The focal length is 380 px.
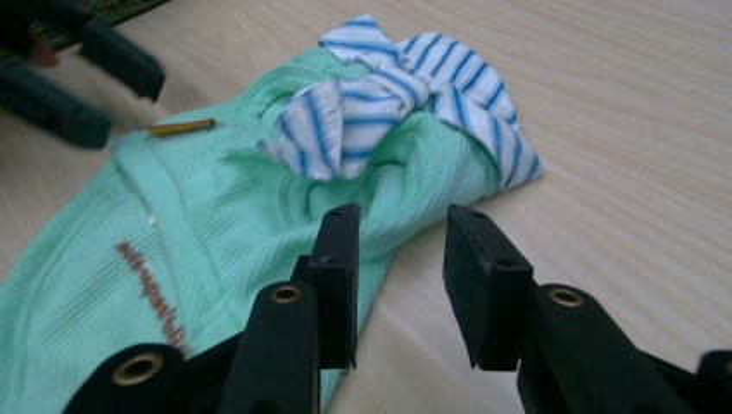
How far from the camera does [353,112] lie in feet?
0.449

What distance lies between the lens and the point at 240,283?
0.137 m

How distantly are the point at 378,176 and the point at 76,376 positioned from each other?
144 mm

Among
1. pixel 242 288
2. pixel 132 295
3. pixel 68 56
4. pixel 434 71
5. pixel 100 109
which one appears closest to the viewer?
pixel 242 288

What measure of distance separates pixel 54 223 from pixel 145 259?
0.194ft

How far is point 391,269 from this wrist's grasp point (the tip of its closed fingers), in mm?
51

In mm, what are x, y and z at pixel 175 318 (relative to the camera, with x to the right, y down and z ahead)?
(-80, 47, 156)

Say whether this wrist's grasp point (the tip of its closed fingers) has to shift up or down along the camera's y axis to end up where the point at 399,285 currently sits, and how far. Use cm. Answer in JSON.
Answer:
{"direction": "down", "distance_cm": 2.6}

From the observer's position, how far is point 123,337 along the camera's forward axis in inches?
6.09

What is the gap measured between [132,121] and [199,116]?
59 millimetres

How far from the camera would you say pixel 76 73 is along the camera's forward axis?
0.858 feet

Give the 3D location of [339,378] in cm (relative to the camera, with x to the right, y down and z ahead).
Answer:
(-1.0, 6.4, 13.9)

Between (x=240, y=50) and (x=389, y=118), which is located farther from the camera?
(x=240, y=50)

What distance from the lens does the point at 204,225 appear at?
16.1 centimetres

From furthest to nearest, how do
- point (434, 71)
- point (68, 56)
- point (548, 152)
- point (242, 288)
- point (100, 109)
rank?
point (68, 56)
point (100, 109)
point (434, 71)
point (548, 152)
point (242, 288)

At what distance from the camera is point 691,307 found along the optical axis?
0.140 metres

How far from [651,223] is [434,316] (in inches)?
4.07

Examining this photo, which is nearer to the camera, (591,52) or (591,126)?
(591,126)

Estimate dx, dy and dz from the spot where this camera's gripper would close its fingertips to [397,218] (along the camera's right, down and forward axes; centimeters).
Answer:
(0.3, -0.2, 2.5)

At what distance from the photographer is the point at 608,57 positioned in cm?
21.9

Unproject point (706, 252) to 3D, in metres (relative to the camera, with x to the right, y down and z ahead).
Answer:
(0.138, 0.019, 0.151)

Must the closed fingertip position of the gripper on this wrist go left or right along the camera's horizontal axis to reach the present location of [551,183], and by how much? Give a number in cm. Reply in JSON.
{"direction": "right", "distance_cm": 7.8}

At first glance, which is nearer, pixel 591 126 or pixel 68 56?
pixel 591 126

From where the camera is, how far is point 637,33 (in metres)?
0.228

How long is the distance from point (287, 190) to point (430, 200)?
2.41 inches

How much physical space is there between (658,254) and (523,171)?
0.062m

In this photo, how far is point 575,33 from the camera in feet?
0.765
